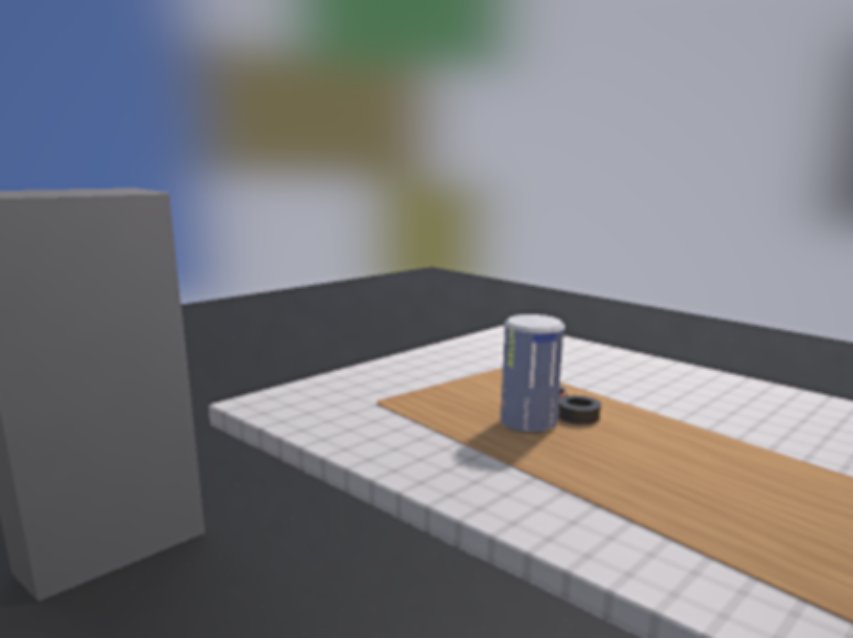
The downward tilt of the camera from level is 14 degrees.
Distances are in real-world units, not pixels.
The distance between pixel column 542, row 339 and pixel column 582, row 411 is 11.4 cm.
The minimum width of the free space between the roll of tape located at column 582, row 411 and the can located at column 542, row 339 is 0.9 cm.
